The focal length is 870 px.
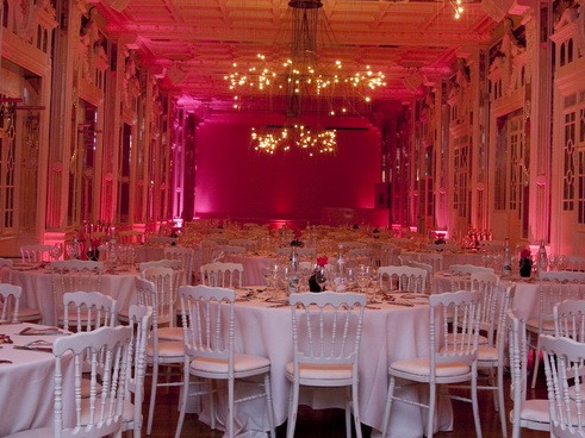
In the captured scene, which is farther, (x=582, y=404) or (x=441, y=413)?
(x=441, y=413)

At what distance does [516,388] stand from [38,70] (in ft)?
30.6

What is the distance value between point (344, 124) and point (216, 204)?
19.2ft

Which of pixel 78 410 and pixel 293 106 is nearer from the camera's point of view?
pixel 78 410

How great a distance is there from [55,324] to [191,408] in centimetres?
162

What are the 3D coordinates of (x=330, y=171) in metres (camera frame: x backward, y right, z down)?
(-33.43, 1.47, -1.82)

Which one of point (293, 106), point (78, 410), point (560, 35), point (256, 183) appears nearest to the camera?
point (78, 410)

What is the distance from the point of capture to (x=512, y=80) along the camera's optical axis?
14.7 metres

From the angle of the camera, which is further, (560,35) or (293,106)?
(293,106)

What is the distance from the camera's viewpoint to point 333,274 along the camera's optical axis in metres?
6.69

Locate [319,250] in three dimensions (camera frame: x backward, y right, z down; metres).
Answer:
(-10.92, 0.34, 0.39)

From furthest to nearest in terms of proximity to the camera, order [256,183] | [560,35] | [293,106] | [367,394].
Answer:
[256,183], [293,106], [560,35], [367,394]

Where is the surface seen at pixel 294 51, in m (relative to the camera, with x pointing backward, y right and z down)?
(-12.31, 0.03, -2.39)

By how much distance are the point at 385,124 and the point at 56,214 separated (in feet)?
63.8

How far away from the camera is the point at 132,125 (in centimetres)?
1910

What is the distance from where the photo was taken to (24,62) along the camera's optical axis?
1115 cm

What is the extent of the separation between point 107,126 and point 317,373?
40.2 feet

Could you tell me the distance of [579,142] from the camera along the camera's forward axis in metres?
11.8

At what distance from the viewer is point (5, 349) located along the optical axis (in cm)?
405

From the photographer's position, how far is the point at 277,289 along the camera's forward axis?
6.58m

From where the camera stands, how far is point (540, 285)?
7154 millimetres

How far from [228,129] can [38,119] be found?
21.4 metres

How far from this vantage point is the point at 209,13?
51.5 ft
